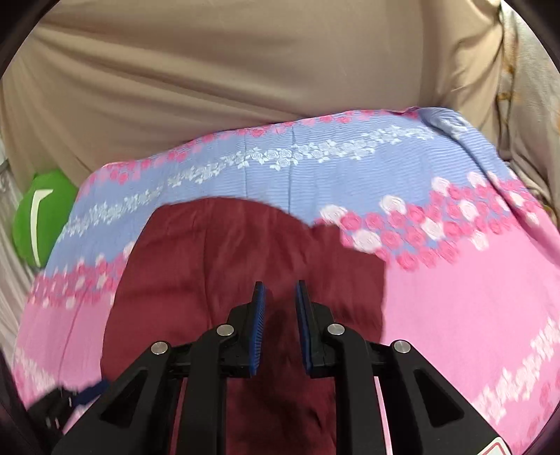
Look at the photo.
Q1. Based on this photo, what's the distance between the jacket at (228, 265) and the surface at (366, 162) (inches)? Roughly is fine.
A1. 12 inches

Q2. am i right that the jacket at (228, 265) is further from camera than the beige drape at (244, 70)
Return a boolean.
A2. false

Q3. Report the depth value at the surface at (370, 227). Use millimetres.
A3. 279 millimetres

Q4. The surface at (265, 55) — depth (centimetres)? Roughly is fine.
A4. 31 centimetres

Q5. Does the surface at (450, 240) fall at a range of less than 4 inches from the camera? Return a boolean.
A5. false

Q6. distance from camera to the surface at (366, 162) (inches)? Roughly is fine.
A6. 13 inches

